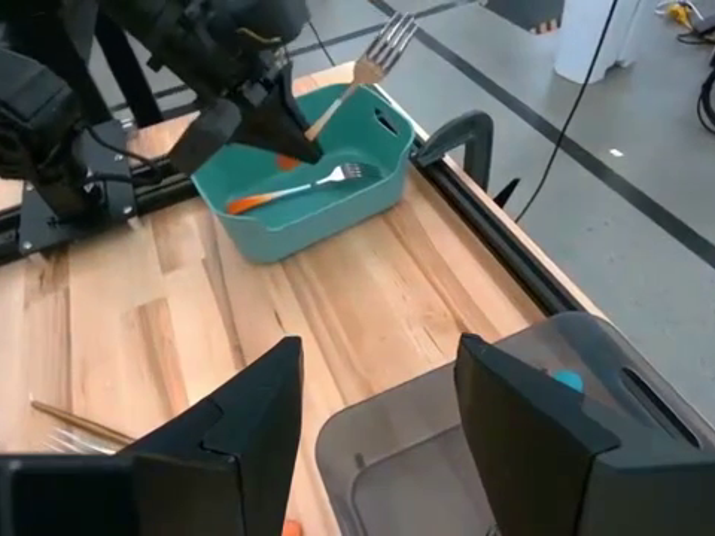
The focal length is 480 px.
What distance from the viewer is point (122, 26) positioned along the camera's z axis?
324 millimetres

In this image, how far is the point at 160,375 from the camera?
15.67 inches

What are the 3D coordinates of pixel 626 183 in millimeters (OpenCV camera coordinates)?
(916, -287, 1675)

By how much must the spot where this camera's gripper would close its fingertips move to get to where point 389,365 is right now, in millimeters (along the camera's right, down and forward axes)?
(19, 58, 277)

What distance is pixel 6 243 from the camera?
1.620 feet

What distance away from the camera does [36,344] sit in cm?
43.1

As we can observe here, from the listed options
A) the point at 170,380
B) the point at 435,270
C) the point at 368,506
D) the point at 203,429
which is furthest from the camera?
the point at 435,270

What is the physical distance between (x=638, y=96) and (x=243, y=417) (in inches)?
92.36

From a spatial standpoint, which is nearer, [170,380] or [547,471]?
[547,471]

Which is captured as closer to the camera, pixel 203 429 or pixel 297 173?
pixel 203 429

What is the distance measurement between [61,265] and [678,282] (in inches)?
59.96

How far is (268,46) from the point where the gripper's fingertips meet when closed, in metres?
0.290

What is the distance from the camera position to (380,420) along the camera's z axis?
35.6 cm

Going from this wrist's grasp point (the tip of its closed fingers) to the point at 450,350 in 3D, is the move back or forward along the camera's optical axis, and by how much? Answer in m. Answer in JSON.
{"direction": "forward", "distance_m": 0.280}

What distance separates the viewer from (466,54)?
234.8 cm

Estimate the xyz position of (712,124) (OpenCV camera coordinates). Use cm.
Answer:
(127.1, -51.5, 176.5)

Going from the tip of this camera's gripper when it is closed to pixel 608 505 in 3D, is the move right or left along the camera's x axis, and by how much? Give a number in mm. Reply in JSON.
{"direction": "right", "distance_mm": 24}

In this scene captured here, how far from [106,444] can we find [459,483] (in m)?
0.264

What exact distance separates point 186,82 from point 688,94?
222.1cm

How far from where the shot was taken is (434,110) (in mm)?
2075

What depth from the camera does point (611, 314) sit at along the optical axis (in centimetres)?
135.3

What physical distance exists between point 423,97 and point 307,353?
1.966 metres

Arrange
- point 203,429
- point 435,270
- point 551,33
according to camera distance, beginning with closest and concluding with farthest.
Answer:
point 203,429, point 435,270, point 551,33

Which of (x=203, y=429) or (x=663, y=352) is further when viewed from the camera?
(x=663, y=352)

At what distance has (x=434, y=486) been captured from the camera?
323 millimetres

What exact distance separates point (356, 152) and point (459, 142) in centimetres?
11.5

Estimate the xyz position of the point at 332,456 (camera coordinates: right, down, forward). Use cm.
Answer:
(-1.6, 12.2, 31.2)
